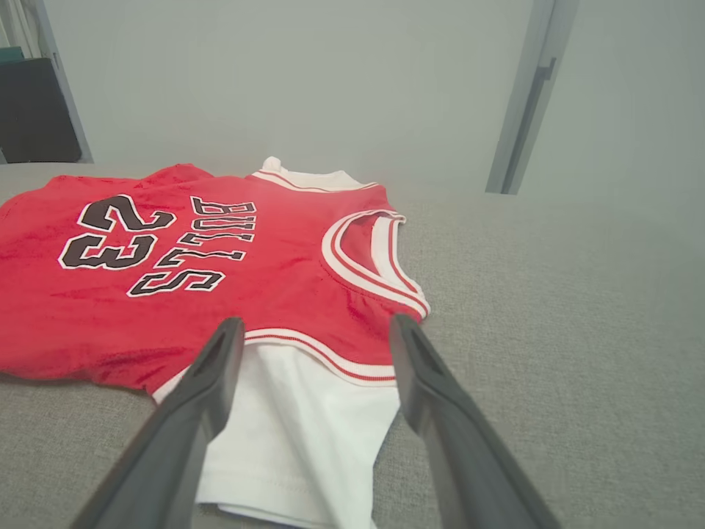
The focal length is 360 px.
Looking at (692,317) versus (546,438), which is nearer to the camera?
(546,438)

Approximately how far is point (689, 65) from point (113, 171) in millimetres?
931

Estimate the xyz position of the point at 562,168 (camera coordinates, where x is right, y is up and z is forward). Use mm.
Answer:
(407, 185, 768)

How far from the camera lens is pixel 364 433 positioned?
0.563 feet

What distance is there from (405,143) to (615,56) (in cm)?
36.7

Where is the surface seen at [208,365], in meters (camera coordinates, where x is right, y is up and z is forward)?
(-0.035, -0.024, 0.083)

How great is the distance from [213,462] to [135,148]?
0.93 metres

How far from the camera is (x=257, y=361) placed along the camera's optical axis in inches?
7.15

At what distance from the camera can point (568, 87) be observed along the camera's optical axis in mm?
698

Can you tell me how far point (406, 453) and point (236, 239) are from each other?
0.21 meters

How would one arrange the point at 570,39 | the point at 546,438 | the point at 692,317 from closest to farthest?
the point at 546,438 < the point at 692,317 < the point at 570,39

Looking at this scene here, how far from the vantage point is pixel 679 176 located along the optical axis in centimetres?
74.6

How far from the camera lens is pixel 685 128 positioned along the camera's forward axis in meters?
0.70

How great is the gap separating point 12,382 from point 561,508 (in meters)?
0.31

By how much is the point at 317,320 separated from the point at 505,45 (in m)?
0.68

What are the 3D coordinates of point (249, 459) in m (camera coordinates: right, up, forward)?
(-0.049, -0.092, 0.161)

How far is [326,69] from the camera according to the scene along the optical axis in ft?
2.40

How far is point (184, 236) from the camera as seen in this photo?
11.88 inches

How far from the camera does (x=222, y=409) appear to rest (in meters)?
0.08

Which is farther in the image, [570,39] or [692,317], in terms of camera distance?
[570,39]

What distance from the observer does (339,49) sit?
0.71 m

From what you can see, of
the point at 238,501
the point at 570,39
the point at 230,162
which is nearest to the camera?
the point at 238,501

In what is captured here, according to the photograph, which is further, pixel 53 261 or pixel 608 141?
pixel 608 141
